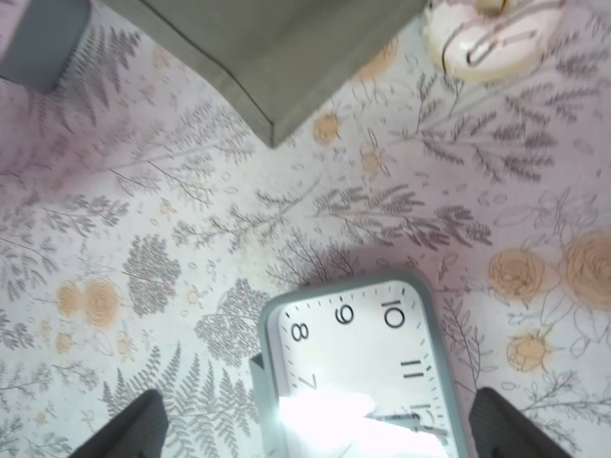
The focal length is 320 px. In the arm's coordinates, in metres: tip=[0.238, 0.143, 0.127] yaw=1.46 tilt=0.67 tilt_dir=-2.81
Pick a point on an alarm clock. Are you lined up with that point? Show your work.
Alarm clock: pixel (361, 369)
Going straight down, the gripper lands at: (369, 349)
Gap right in the image ≈ -0.004 m
Gap up in the image ≈ -0.010 m
Image right, in the arm's axes = (cos(yaw), sin(yaw)) = (cos(1.46), sin(1.46)) = (0.111, 0.994)
Image up, in the arm's axes = (-sin(yaw), cos(yaw)) = (-0.994, 0.111)
Move = gap right × image right + gap up × image up = -0.004 × (0.111, 0.994) + (-0.010) × (-0.994, 0.111) = (0.009, -0.005) m
Target = tip + move = (0.238, 0.143) + (0.009, -0.005) = (0.247, 0.138) m
Length of the move = √(0.009² + (-0.005)²) = 0.010 m
Lined up (within 0.02 m)? 0.010 < 0.02, so yes
